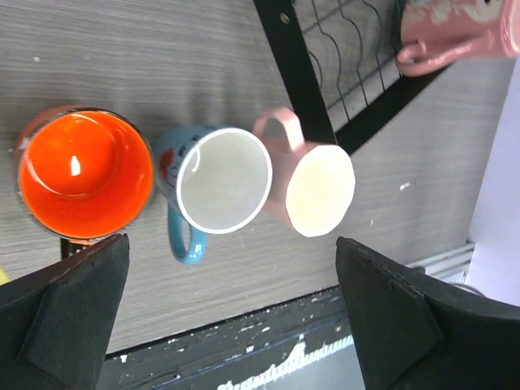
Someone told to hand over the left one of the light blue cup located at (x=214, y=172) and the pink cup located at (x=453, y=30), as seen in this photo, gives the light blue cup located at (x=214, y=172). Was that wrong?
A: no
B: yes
A
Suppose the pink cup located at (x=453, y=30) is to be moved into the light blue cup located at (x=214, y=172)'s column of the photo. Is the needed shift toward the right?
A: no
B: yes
A
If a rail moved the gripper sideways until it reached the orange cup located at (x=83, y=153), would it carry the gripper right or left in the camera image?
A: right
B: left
B
